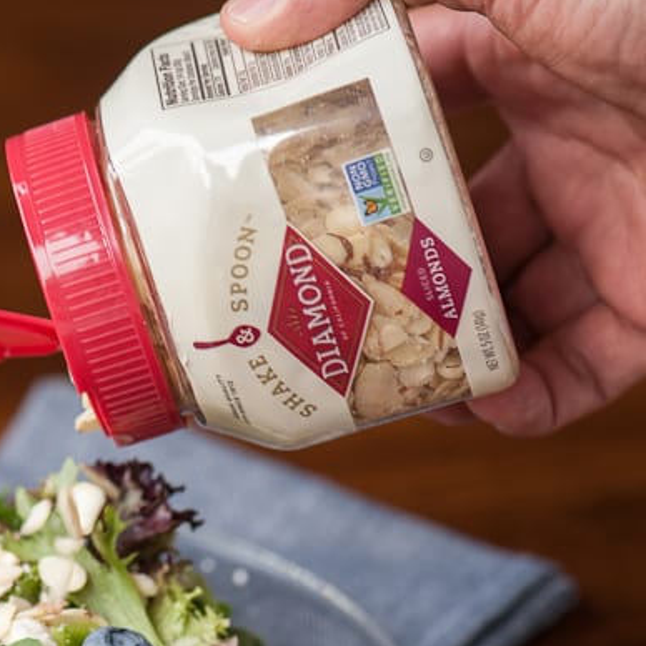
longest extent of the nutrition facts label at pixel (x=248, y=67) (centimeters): 4.9
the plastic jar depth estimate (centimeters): 48.5
